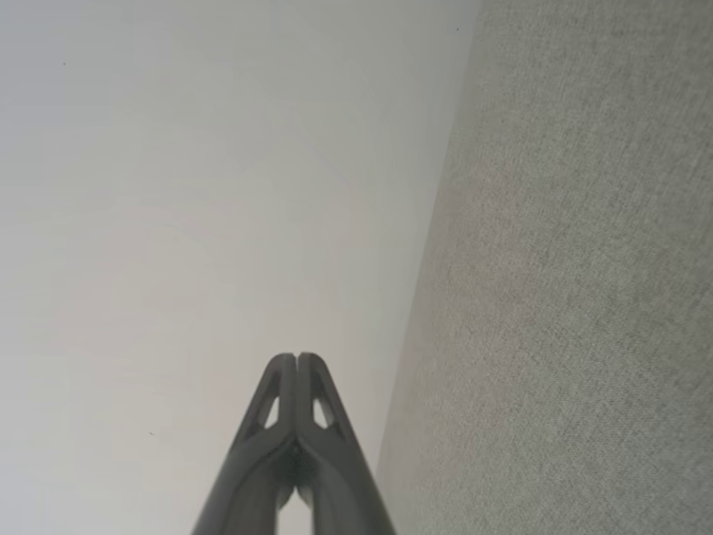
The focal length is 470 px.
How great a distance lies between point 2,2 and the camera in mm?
397

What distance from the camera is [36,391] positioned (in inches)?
22.51

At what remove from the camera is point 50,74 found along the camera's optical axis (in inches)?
17.09

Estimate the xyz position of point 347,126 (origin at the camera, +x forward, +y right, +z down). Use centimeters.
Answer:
(53.3, -1.0, -15.7)

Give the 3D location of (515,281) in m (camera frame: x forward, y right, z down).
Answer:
(0.255, 0.082, 0.008)

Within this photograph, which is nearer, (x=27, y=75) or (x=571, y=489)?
(x=571, y=489)

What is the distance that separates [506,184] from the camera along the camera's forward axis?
27.0 cm

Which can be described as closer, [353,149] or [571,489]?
[571,489]

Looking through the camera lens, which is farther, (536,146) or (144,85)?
(144,85)

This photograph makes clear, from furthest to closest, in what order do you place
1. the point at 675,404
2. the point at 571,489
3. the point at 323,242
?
the point at 323,242
the point at 571,489
the point at 675,404

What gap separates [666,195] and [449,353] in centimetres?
20.1

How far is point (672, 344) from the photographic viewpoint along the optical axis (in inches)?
6.26

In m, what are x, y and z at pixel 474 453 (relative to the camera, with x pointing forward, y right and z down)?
(0.296, 0.073, 0.116)

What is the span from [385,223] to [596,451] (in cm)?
42.6

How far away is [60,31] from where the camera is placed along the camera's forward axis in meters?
0.424

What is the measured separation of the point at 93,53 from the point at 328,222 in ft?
1.014

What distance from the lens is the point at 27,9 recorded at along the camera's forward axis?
40.6cm

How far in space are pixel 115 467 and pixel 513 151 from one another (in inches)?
27.55

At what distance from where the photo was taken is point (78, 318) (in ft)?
1.782

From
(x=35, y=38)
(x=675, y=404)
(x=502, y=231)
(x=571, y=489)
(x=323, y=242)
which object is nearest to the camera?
(x=675, y=404)

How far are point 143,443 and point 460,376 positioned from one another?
0.534 m

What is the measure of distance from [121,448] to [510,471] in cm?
60.3

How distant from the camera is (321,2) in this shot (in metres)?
0.478
